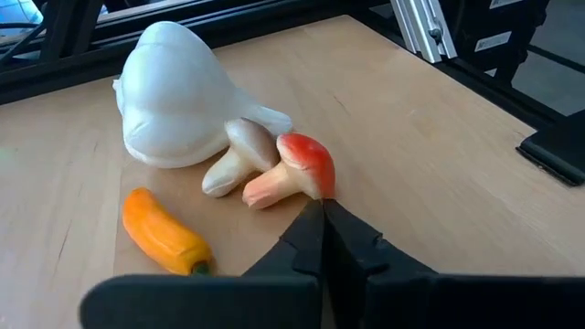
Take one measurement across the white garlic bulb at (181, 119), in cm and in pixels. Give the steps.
Real span ≈ 5.2 cm
Edges: (144, 162), (225, 71)
Apparent span = sqrt((225 - 144)^2 + (162 - 71)^2) = 122 px
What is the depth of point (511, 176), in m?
0.114
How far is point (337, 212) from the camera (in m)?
0.093
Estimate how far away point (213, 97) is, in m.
0.120
